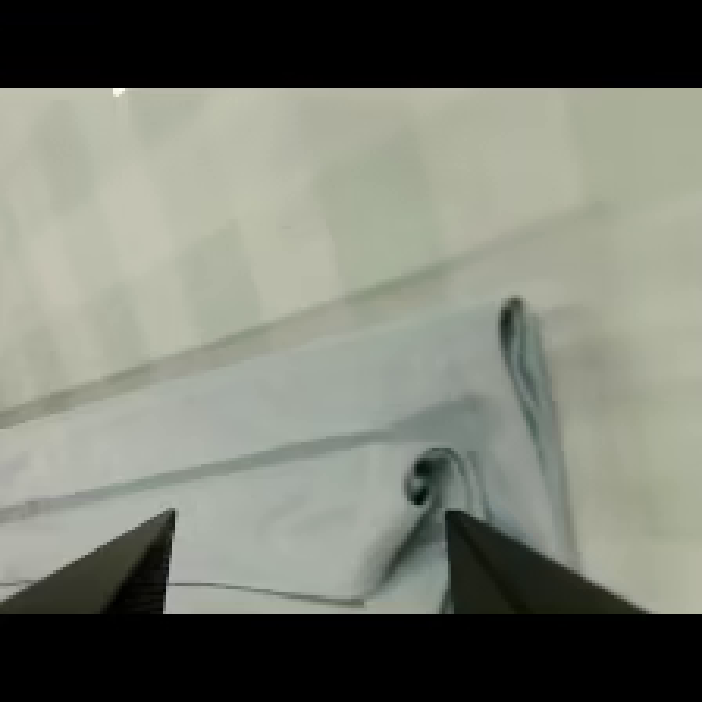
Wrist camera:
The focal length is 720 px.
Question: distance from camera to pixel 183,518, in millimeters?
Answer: About 333 millimeters.

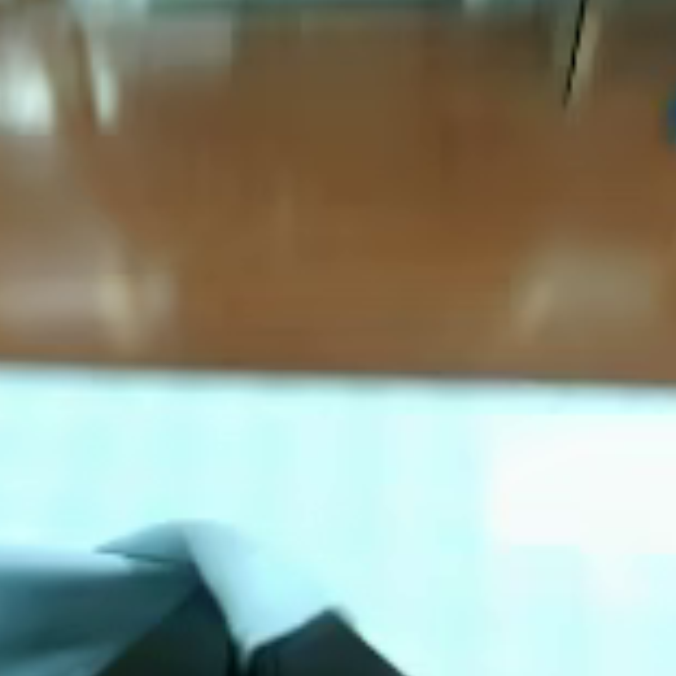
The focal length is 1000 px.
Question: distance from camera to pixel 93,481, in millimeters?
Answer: About 829 millimeters.

